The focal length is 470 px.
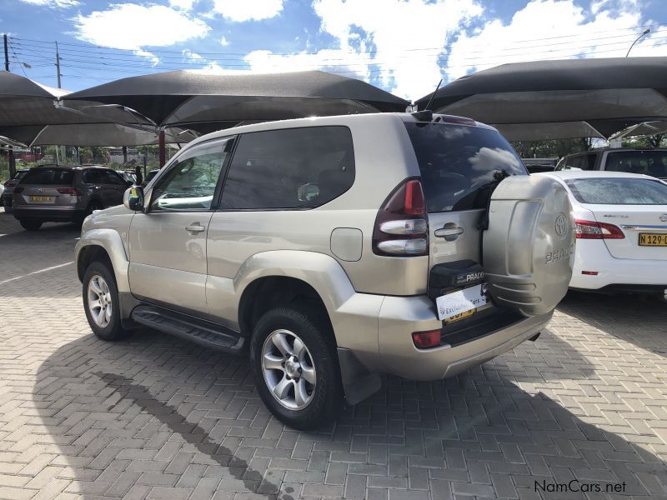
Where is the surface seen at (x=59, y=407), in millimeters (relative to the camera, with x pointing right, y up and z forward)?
(-1901, -1091, 3236)

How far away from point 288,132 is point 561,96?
10.2 metres

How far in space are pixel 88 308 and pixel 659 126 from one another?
16186 millimetres

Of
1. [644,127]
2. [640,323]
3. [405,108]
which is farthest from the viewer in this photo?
[644,127]

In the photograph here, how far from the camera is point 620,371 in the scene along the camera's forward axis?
12.3 ft

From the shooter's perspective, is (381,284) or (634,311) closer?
(381,284)

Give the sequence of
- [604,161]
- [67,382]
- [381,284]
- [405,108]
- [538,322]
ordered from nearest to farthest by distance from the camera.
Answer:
[381,284], [538,322], [67,382], [604,161], [405,108]

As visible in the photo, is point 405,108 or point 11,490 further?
point 405,108

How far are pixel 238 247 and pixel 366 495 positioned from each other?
1.63 m

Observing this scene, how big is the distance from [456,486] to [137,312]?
2880mm

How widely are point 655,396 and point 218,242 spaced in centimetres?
329

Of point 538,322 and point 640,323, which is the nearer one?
point 538,322

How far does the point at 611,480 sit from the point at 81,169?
12.4m

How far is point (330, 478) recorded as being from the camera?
2455 mm

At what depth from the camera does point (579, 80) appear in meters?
9.76

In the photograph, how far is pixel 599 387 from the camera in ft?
11.4

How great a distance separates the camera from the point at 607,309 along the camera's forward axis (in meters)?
5.43

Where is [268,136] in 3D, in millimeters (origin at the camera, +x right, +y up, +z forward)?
(-433, 763, 3127)

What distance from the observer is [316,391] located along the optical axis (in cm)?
268

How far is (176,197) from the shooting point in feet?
12.2

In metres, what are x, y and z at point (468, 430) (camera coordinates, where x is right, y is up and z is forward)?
(0.84, -1.13, 2.91)

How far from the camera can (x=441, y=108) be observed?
461 inches

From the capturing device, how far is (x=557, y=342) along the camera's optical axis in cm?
441
